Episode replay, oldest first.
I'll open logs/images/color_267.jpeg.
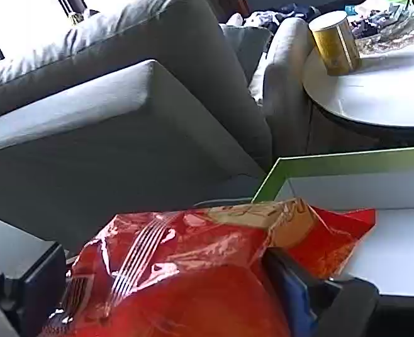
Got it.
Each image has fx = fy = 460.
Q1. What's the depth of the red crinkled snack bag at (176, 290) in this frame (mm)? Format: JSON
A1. {"result_mm": 120}

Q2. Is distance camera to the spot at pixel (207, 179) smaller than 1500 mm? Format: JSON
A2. {"result": true}

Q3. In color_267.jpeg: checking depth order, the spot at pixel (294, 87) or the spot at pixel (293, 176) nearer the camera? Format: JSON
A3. {"result": "spot at pixel (293, 176)"}

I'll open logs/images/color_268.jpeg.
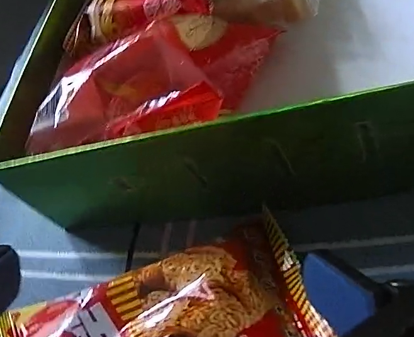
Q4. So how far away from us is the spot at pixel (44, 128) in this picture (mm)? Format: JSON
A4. {"result_mm": 213}

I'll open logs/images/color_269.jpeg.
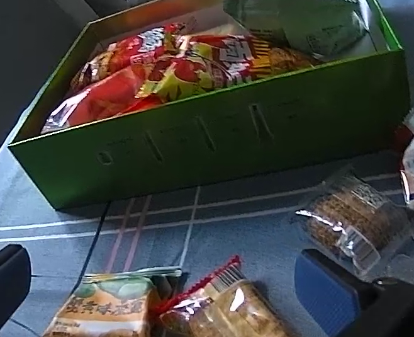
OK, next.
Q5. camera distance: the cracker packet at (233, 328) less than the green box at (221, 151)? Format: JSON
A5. {"result": true}

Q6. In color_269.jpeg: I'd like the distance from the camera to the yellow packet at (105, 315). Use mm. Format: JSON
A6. {"result_mm": 239}

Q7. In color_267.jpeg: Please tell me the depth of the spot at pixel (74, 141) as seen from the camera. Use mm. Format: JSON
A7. {"result_mm": 595}

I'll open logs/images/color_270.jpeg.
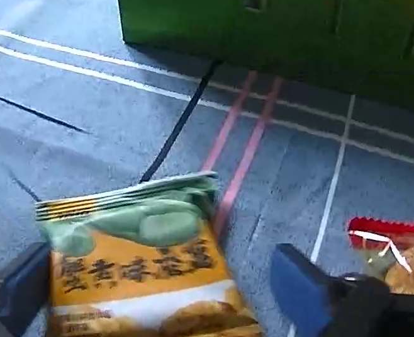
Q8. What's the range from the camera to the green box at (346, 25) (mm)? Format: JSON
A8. {"result_mm": 191}

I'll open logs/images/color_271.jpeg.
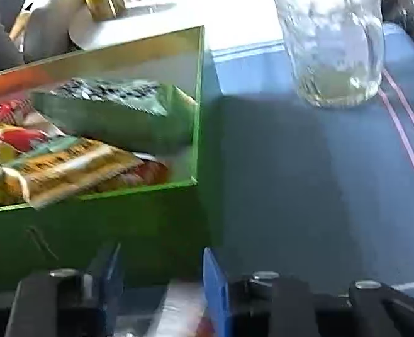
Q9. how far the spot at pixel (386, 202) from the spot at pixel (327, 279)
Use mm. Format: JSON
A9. {"result_mm": 65}

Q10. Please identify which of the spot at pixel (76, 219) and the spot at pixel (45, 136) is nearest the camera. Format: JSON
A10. {"result": "spot at pixel (76, 219)"}

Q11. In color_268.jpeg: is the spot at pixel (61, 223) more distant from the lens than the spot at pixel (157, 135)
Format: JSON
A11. {"result": true}

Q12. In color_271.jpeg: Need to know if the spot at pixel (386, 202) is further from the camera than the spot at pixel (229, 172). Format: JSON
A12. {"result": false}

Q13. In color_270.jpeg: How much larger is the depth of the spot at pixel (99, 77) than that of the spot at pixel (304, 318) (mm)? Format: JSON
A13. {"result_mm": 118}

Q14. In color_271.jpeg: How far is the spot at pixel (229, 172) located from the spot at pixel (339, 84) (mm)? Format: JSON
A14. {"result_mm": 106}

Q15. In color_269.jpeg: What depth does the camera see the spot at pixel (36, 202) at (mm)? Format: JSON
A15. {"result_mm": 369}

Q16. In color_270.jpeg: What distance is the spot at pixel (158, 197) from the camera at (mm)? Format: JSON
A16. {"result_mm": 160}

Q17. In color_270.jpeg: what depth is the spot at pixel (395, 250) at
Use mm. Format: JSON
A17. {"result_mm": 146}

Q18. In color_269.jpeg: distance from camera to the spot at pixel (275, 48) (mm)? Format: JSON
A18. {"result_mm": 314}

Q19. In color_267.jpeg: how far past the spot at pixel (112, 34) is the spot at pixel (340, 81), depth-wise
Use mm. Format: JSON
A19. {"result_mm": 293}

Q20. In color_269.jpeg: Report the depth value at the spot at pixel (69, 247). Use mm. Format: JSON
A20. {"result_mm": 314}

